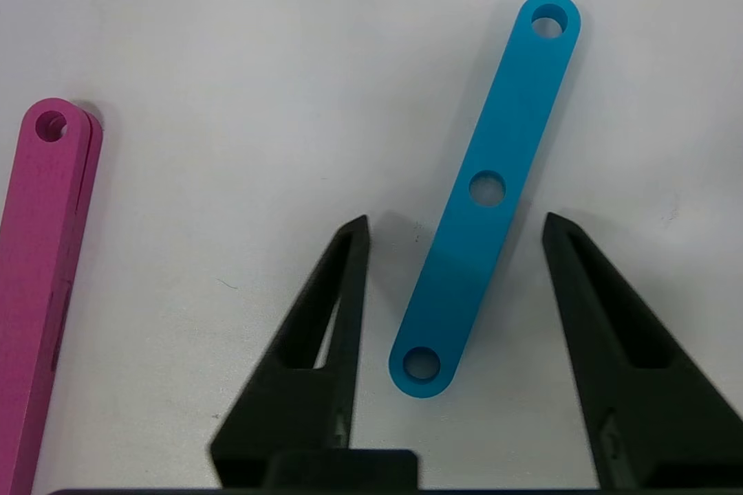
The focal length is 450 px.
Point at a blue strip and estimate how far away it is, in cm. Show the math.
Location: (484, 199)
Edge pixels: (454, 184), (516, 207)
Apparent size = sqrt((516 - 454)^2 + (207 - 184)^2) = 66 px
Real size: about 1.8 cm
Depth = focal length * real size / apparent size = 450 * 1.8 / 66 = 12.3 cm
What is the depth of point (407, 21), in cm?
13.4
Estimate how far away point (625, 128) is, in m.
0.13
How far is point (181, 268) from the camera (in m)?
0.13
